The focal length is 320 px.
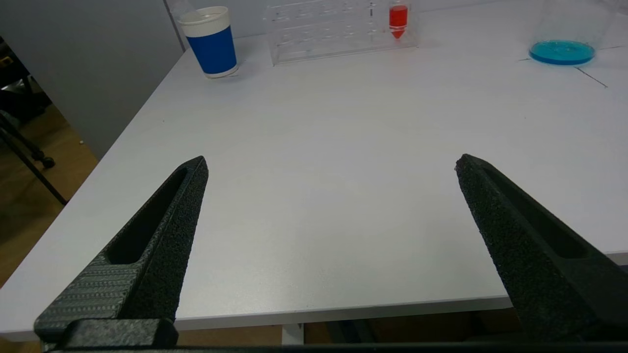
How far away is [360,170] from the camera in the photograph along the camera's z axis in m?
0.32

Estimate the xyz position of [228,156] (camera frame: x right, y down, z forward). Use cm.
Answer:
(-9.5, -2.1, 36.6)

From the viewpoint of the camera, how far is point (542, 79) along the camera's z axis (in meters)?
0.39

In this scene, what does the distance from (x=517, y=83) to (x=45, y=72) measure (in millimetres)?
1056

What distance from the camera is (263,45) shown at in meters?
0.62

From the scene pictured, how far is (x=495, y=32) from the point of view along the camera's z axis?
20.36 inches

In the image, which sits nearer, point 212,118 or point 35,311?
point 35,311

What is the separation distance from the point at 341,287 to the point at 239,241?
0.10 metres

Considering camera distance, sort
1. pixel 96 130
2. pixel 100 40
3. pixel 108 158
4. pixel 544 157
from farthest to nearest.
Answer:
pixel 96 130
pixel 100 40
pixel 108 158
pixel 544 157

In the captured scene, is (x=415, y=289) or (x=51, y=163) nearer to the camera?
(x=415, y=289)

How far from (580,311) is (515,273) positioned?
2.1 cm

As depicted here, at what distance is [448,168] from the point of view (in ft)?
0.99

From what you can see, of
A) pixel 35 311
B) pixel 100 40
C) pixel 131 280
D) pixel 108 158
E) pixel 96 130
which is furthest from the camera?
pixel 96 130

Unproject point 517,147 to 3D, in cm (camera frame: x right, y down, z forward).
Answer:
(20.4, -2.6, 31.0)

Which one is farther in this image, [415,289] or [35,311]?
[35,311]

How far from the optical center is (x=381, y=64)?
487 millimetres

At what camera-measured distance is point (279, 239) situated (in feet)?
0.88

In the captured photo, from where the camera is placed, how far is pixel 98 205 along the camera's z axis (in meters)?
0.34

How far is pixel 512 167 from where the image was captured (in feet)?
0.95

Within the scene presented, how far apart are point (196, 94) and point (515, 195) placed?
0.49 m

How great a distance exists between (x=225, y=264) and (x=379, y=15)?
514 millimetres

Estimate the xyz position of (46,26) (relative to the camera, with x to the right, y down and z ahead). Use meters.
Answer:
(-0.619, -0.346, 0.735)

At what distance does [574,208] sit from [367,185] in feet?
0.54
